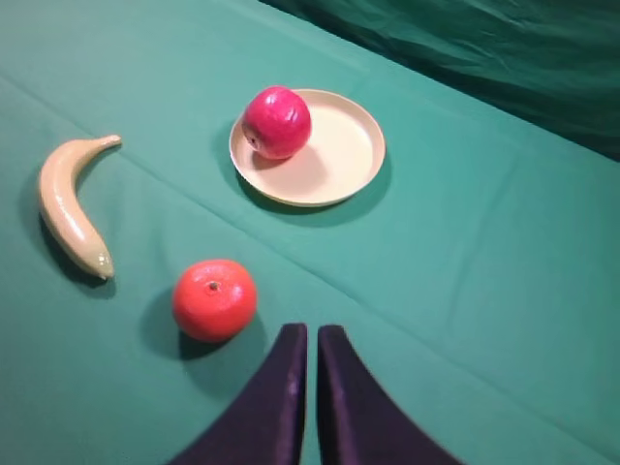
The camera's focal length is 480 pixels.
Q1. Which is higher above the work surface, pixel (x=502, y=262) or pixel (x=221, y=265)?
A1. pixel (x=221, y=265)

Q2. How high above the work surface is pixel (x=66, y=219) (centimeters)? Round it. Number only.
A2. 4

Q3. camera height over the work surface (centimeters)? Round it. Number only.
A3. 44

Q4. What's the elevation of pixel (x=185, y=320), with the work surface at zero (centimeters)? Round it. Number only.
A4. 4

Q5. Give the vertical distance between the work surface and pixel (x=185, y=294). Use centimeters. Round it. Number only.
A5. 5

